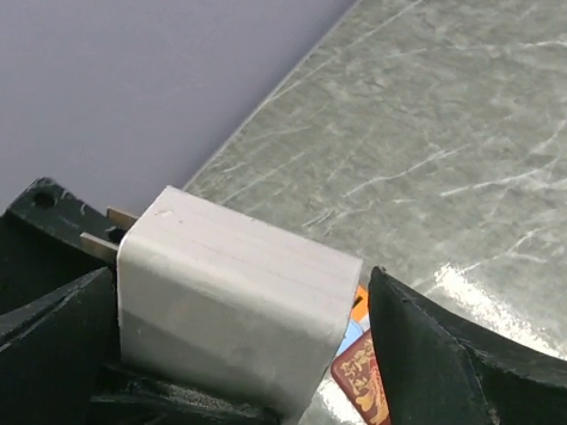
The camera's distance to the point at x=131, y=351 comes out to 12.8 cm.
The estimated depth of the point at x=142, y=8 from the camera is 57.4 cm.
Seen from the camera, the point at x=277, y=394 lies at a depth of 11.8 cm.
